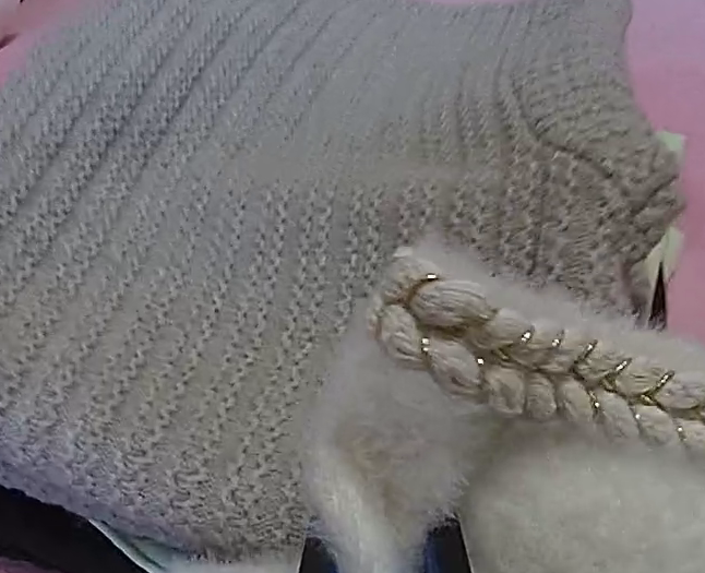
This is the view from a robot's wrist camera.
range to the surface at x=438, y=415 ... 10.8 cm
the surface at x=133, y=64 depth ... 23.7 cm
the surface at x=206, y=92 depth ... 24.1 cm
estimated depth of the surface at x=242, y=97 ... 24.2 cm
the surface at x=404, y=202 range from camera ... 18.2 cm
depth offset the surface at x=48, y=21 relative to the surface at x=264, y=475 ... 58.4 cm
dist the surface at x=438, y=415 to the surface at x=404, y=202 ... 8.6 cm
